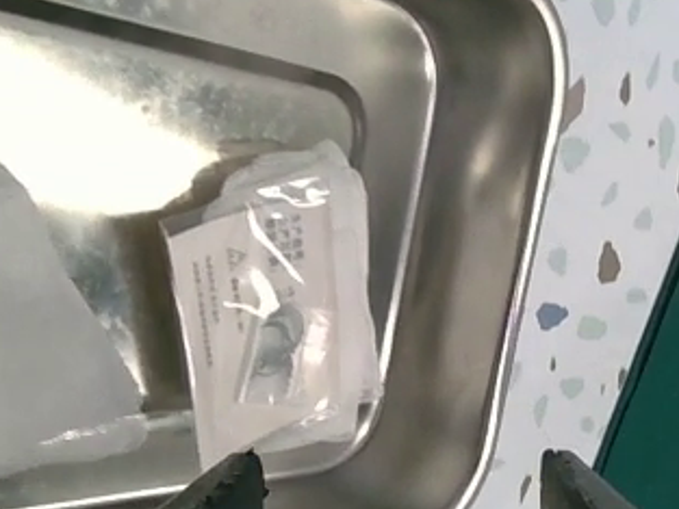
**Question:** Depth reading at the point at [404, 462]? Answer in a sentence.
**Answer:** Measured from the camera, the point at [404, 462] is 25.9 centimetres away.

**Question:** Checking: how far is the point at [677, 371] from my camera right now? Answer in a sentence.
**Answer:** The picture puts the point at [677, 371] at a depth of 39.1 centimetres.

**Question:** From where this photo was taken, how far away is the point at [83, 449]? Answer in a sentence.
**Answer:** As far as I can tell, the point at [83, 449] is 19.6 centimetres from the camera.

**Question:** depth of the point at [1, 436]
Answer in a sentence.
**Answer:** The z-distance from the camera to the point at [1, 436] is 18.7 centimetres.

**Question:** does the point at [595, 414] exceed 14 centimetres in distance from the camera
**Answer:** Yes.

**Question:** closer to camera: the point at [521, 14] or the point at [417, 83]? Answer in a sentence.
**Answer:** From the camera's viewpoint, the closer of the point at [521, 14] and the point at [417, 83] is the point at [521, 14].

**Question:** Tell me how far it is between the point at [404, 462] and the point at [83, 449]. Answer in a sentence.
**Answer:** distance from the point at [404, 462] to the point at [83, 449] is roughly 10.2 centimetres

